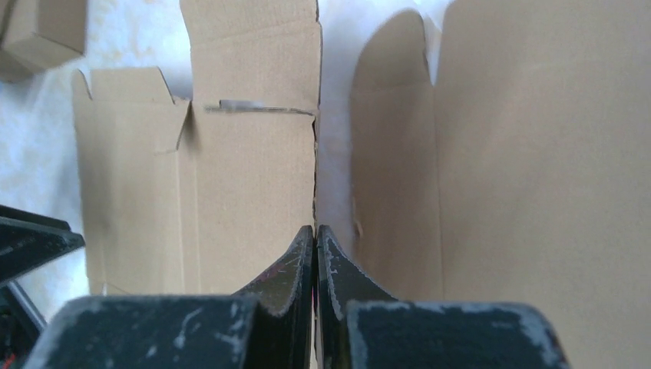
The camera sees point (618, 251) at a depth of 183 millimeters.
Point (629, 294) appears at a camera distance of 179 millimeters.
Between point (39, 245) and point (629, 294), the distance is 423 millimeters.
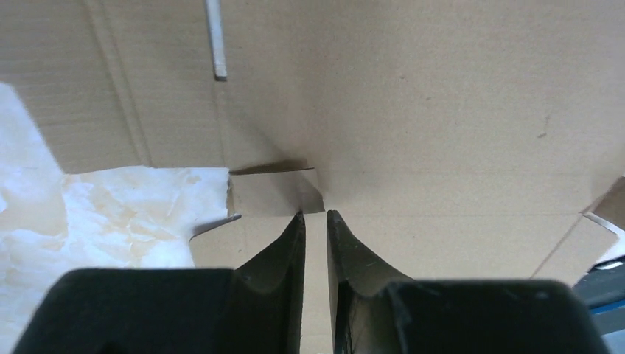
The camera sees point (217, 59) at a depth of 110 millimeters.
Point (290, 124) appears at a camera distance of 129 millimeters.
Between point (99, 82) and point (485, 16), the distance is 137 millimeters.
